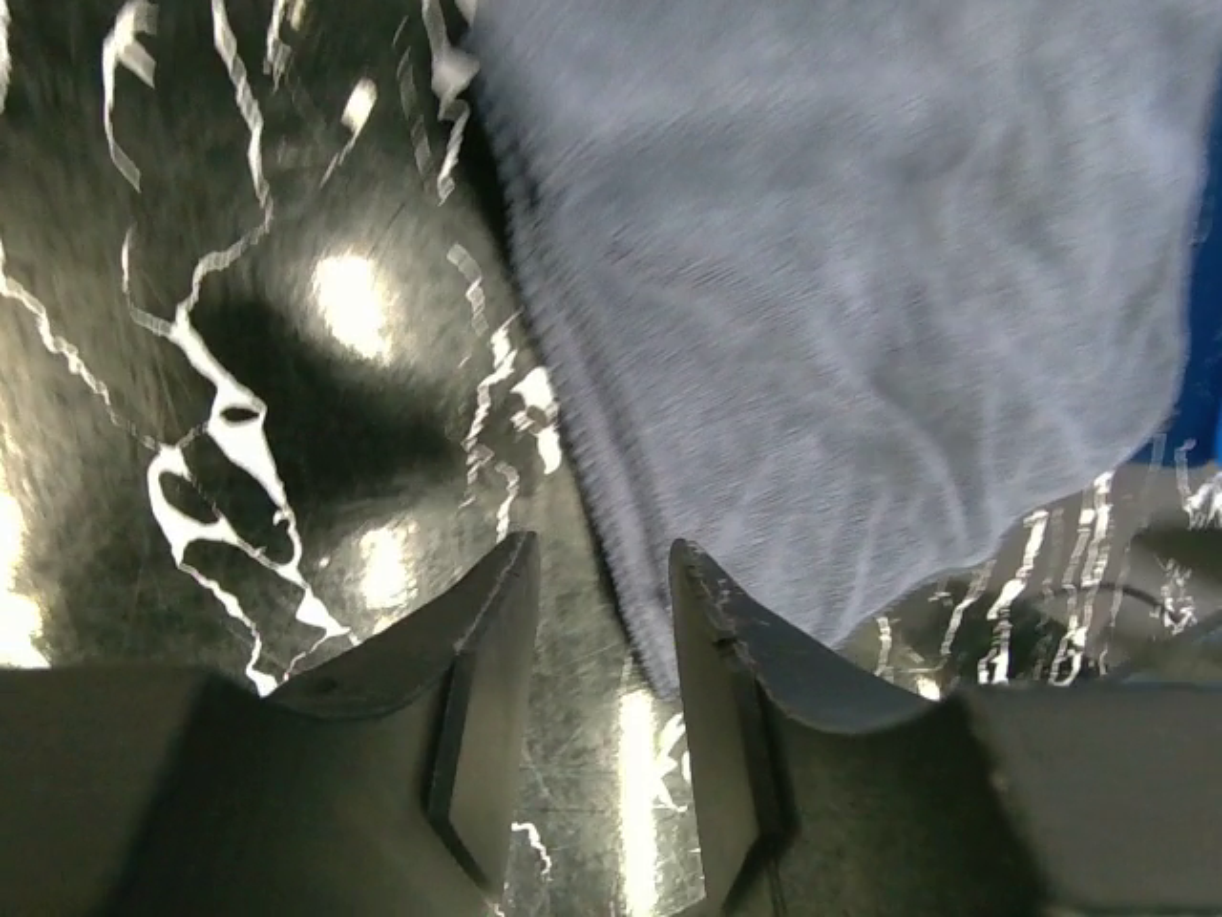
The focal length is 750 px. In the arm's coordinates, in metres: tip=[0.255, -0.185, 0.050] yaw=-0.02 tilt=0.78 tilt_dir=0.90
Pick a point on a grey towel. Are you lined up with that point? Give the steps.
Grey towel: pixel (850, 253)
Where the gripper would land if lowered straight down: (512, 499)
Gap right in the image ≈ 0.110 m
Gap up in the image ≈ 0.061 m
Image right, in the arm's axes = (cos(yaw), sin(yaw)) = (cos(-0.02), sin(-0.02)) = (1.000, -0.020)
Image up, in the arm's axes = (-sin(yaw), cos(yaw)) = (0.020, 1.000)
Move = gap right × image right + gap up × image up = 0.110 × (1.000, -0.020) + 0.061 × (0.020, 1.000) = (0.111, 0.059) m
New position = tip + move = (0.255, -0.185) + (0.111, 0.059) = (0.366, -0.126) m
Distance to move = √(0.111² + 0.059²) = 0.126 m
Lined up (within 0.02 m)? 0.126 ≥ 0.02, so no
